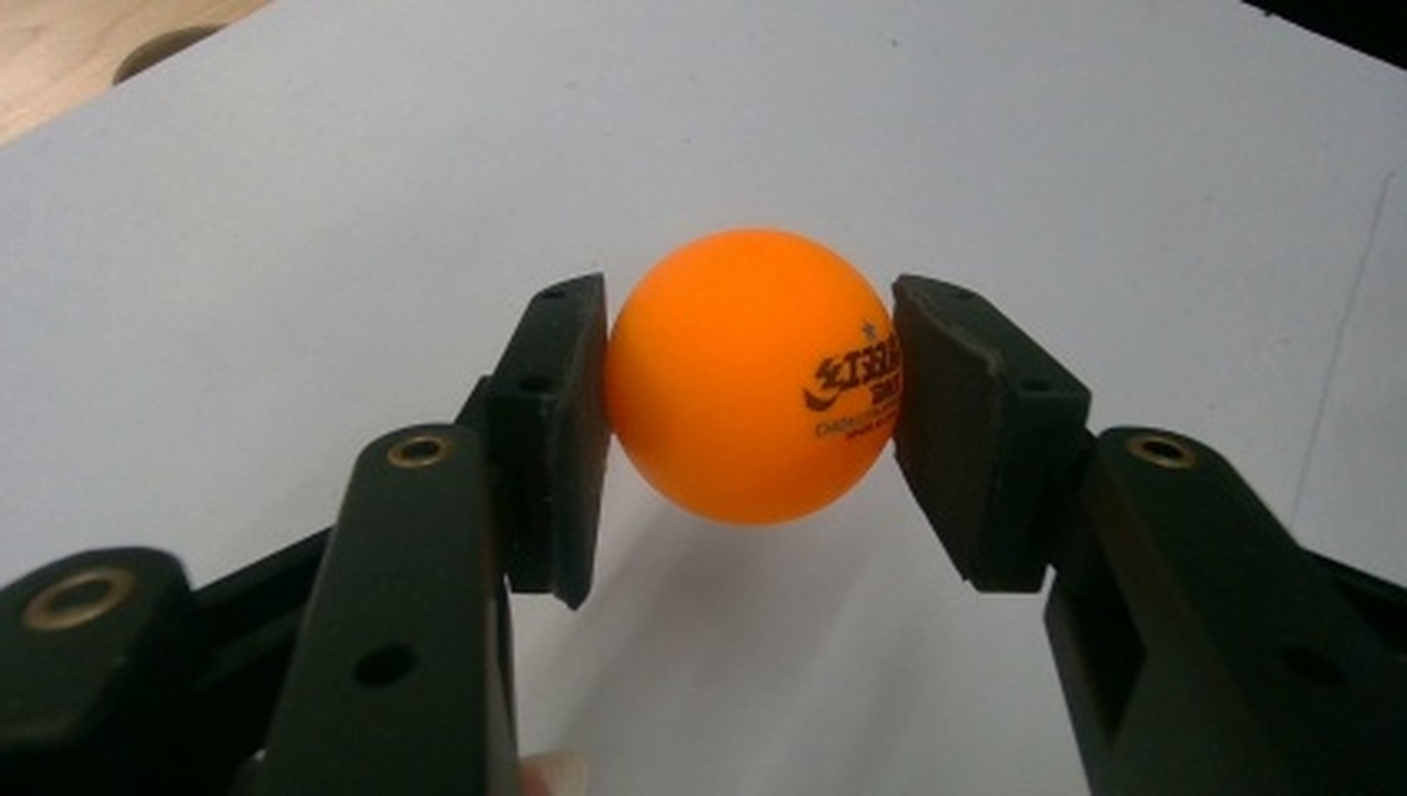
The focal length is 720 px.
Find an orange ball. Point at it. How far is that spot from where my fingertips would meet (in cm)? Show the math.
Where the fingertips would meet: at (734, 366), depth ≈ 10.8 cm
Orange ball: at (754, 379), depth ≈ 8.9 cm
Forward = object depth − fingertip depth = 8.9 − 10.8 = -1.9 cm
Right of the fingertips ≈ 0.2 cm
Down from the fingertips ≈ 0.2 cm
Total distance = √(forward² + right² + down²) = √((-1.9)² + 0.2² + 0.2²) = 1.9 cm
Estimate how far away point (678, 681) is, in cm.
13.1
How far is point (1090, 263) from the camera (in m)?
0.19
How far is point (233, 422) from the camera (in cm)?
14.7
